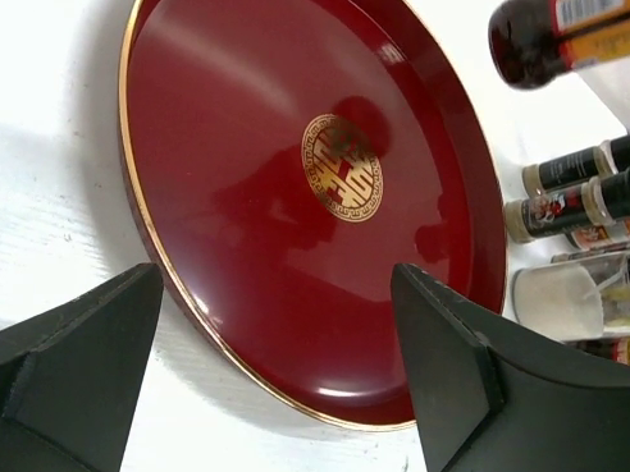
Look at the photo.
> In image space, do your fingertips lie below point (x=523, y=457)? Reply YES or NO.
NO.
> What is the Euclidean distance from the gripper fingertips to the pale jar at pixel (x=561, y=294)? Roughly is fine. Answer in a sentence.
It measures 321 millimeters.
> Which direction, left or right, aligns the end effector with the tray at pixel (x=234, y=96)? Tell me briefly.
Easy: left.
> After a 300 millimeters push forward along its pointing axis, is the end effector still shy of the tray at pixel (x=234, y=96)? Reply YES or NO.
NO
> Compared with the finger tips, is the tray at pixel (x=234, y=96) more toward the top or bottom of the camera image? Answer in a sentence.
The tray at pixel (x=234, y=96) is nearer the top of the camera image than the finger tips.
